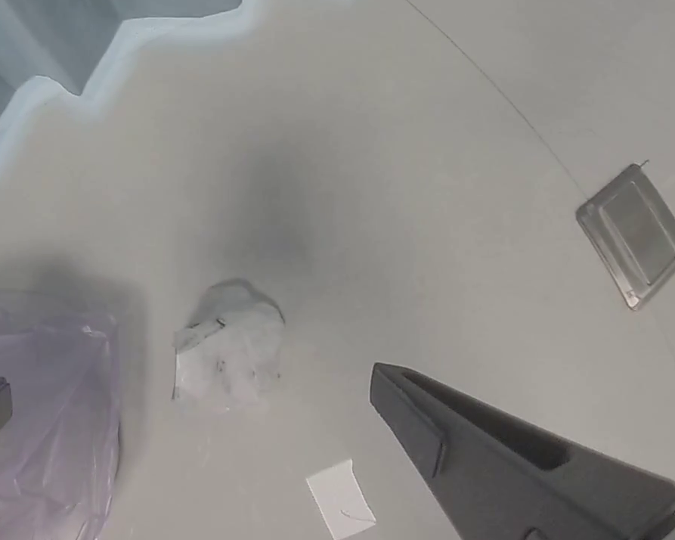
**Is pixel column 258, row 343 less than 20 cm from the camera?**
No

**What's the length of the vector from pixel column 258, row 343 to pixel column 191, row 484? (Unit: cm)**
Around 15.2 cm

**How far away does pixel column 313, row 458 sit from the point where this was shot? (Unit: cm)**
Around 33.9 cm

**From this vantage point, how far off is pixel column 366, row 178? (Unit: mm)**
Around 392 mm

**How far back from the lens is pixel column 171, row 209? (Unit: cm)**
Around 38.1 cm

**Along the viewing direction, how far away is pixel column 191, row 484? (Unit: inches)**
Around 12.9 in

